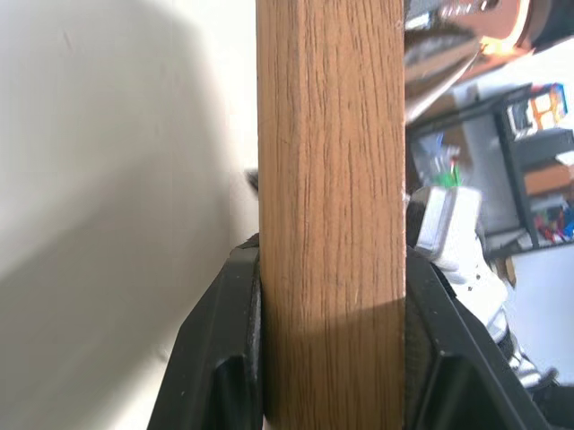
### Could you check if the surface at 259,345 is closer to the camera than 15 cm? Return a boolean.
true

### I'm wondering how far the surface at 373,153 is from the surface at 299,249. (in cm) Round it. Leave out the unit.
2

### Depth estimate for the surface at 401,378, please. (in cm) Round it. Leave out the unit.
7

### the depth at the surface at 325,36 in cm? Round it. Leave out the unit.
7

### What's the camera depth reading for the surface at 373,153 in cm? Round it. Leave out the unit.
7

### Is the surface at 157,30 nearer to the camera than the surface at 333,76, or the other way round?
surface at 333,76

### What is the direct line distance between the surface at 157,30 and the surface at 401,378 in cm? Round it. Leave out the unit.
21

